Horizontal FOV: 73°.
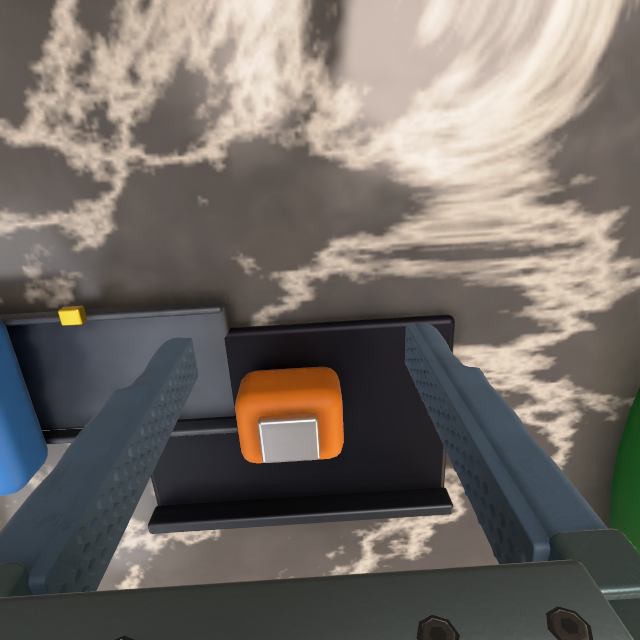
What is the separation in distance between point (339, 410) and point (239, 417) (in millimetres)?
47

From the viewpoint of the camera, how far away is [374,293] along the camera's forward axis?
22.9 centimetres

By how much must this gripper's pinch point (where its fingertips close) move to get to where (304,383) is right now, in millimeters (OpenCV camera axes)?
(0, 19, 42)

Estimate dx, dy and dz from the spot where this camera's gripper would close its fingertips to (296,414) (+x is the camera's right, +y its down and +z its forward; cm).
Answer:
(-0.3, 3.2, 3.2)

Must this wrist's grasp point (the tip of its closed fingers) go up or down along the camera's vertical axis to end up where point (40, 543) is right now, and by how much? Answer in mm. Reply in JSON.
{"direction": "down", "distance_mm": 28}

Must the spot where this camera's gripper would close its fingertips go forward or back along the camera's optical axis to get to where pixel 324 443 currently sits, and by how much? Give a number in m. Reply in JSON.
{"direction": "forward", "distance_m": 0.041}

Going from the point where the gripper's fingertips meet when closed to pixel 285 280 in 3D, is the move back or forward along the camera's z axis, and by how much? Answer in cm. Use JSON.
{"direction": "forward", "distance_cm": 5.7}

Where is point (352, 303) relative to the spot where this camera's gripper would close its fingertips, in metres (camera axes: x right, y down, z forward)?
(0.025, -0.021, 0.063)

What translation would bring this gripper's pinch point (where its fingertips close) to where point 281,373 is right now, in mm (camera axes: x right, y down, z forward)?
(-12, 16, 53)

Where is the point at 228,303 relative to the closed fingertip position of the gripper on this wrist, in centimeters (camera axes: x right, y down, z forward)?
(-4.1, -2.0, 6.1)

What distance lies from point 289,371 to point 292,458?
43 millimetres

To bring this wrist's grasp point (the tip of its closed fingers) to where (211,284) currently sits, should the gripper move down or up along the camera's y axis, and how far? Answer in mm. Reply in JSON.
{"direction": "up", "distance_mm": 30}

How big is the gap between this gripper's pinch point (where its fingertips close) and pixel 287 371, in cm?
5.8

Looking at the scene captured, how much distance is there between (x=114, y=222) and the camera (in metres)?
0.211

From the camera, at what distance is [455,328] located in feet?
0.779

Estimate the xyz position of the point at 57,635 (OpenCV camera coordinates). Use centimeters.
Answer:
(-3.2, 3.8, 5.2)

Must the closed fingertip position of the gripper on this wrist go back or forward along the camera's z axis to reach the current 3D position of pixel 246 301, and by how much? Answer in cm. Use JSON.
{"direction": "forward", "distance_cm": 6.0}

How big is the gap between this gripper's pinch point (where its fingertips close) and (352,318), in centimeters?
7.2

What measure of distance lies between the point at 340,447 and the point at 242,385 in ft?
0.188

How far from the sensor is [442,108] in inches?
7.77
